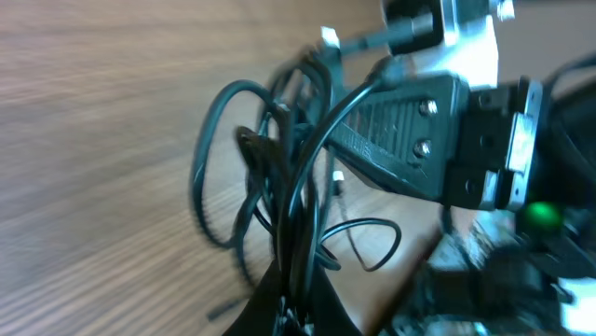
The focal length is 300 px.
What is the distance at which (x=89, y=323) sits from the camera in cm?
20.8

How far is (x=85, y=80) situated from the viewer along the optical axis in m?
0.25

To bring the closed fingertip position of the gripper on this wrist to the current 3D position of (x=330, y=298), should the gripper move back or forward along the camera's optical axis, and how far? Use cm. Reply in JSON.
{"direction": "back", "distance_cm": 2.6}

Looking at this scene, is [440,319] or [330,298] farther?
[440,319]

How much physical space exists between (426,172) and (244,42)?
0.997 feet

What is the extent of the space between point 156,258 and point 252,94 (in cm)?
20.2

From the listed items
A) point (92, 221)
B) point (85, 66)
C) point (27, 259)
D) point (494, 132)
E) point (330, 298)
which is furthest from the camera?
point (85, 66)

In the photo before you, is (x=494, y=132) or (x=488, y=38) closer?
(x=494, y=132)

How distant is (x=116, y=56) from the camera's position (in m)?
0.27

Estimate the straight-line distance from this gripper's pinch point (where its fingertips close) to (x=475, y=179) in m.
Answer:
0.10

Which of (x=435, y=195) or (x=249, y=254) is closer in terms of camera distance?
(x=435, y=195)

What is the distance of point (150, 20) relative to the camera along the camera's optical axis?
0.30 m

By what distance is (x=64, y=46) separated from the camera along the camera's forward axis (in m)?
0.25

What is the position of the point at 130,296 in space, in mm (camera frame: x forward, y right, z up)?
(226, -127, -96)

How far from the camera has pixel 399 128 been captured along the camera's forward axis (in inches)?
5.56

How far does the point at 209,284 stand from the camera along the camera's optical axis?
0.26 meters

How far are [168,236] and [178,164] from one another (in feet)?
0.21

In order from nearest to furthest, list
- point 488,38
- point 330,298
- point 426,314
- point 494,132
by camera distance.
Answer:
1. point 330,298
2. point 494,132
3. point 488,38
4. point 426,314

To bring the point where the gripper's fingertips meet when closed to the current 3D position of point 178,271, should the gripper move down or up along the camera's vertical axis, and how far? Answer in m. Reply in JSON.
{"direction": "down", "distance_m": 0.052}

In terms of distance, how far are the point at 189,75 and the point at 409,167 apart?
256 mm

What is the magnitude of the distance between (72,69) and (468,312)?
461 millimetres

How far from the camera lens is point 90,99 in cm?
25.0

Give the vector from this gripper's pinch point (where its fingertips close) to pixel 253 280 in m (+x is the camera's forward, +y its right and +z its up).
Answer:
(0.194, -0.042, -0.073)

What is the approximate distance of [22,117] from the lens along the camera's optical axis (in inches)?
8.63

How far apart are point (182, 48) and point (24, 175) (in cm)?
18.4

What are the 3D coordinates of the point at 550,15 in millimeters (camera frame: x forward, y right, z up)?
(598, 504, 306)

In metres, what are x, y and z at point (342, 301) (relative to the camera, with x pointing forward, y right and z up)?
(0.345, 0.050, -0.151)
